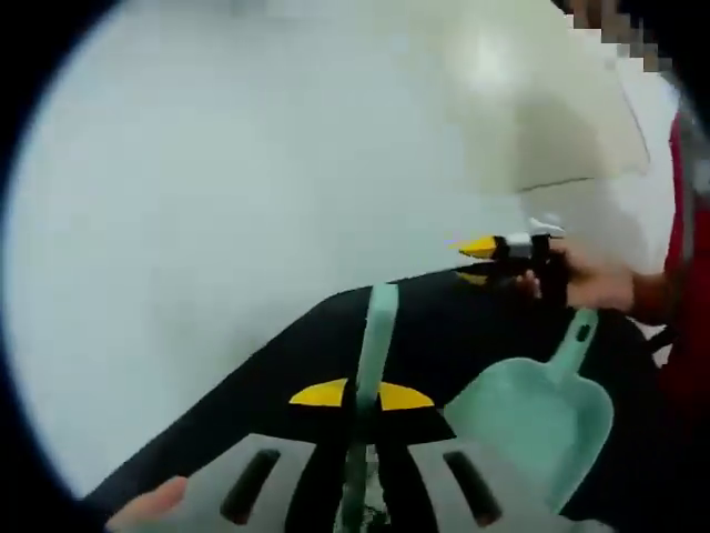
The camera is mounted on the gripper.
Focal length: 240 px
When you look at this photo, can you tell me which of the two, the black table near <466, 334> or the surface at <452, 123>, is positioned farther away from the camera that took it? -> The surface at <452, 123> sits farther back.
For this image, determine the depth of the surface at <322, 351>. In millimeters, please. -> It's 412 mm away.
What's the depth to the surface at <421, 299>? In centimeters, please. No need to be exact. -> Maybe 48 cm.
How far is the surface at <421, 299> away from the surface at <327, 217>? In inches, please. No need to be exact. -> I get 16 in.
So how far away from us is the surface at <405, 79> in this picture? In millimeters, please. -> Its depth is about 466 mm.
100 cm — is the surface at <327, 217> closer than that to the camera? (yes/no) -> Yes.
